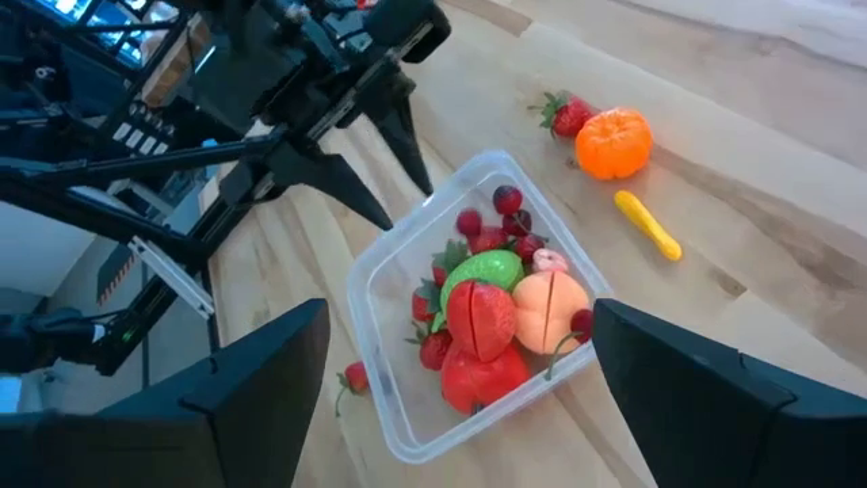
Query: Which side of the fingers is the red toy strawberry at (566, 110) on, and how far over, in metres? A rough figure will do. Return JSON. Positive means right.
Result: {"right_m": 0.09}
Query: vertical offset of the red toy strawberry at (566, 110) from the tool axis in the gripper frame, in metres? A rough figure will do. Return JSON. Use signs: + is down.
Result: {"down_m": -0.03}
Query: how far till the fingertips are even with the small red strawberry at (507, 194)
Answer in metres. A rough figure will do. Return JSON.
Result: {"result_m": 0.22}
